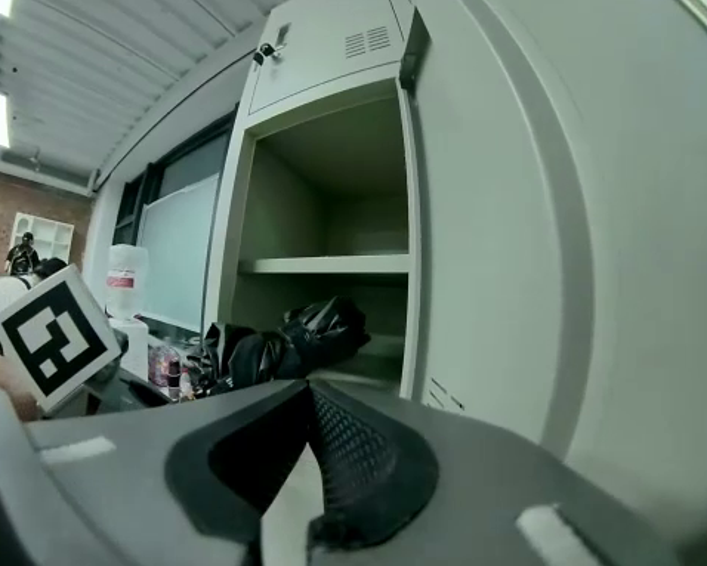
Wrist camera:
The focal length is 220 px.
[INFO] depth at pixel column 411, row 361: 18.8 centimetres
[INFO] pixel column 408, row 113 depth beyond pixel column 401, row 410: 12.5 centimetres
[INFO] sensor-to-pixel column 169, row 133 distance: 149.6 centimetres
[INFO] spatial distance pixel column 411, row 361 to pixel column 369, row 364: 37.3 centimetres
[INFO] pixel column 142, row 120 to pixel column 369, row 364 depth separation: 80.8 centimetres
[INFO] pixel column 173, row 197 z distance from camera: 162.5 centimetres
